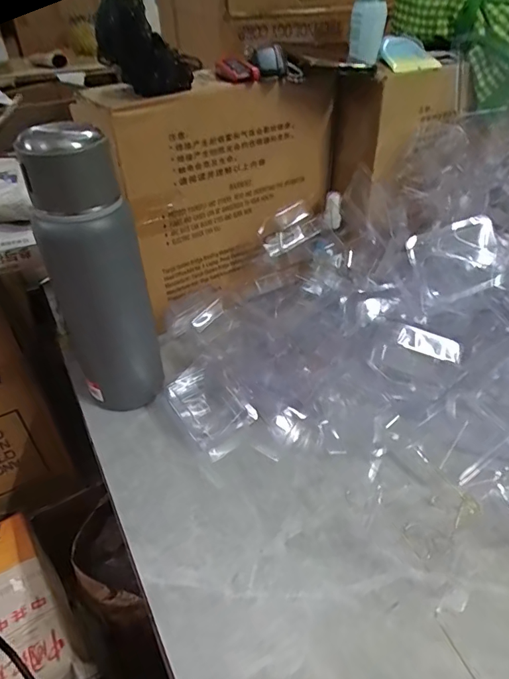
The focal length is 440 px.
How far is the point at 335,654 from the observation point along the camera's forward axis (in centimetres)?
30.6

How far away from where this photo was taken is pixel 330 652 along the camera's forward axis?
0.307 m

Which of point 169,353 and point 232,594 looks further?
point 169,353

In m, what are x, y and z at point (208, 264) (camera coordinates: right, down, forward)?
(-0.060, -0.097, 0.577)

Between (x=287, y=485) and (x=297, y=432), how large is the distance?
0.059m

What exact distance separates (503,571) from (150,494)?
29.8 cm

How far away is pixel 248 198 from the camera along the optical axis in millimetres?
554

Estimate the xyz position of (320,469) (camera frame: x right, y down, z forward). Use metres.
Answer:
(0.062, 0.122, 0.414)

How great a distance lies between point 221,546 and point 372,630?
127mm

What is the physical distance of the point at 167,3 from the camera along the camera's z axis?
891 millimetres

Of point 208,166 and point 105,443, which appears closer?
point 105,443

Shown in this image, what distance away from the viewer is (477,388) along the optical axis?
449 millimetres

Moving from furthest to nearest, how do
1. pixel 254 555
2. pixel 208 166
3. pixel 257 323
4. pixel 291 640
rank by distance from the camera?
pixel 257 323 > pixel 208 166 > pixel 254 555 > pixel 291 640

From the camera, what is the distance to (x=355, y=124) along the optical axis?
0.539m

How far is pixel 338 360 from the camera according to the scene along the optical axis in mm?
471

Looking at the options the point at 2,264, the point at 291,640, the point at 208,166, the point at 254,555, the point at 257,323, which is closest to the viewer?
the point at 291,640

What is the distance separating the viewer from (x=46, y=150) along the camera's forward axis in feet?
1.123

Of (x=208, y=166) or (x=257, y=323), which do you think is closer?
(x=208, y=166)

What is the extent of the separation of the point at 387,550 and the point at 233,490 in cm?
13.9

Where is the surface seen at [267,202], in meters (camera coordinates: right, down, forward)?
(0.017, -0.177, 0.574)

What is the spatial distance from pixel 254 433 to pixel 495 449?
0.222 metres

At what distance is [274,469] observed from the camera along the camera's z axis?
1.382 feet
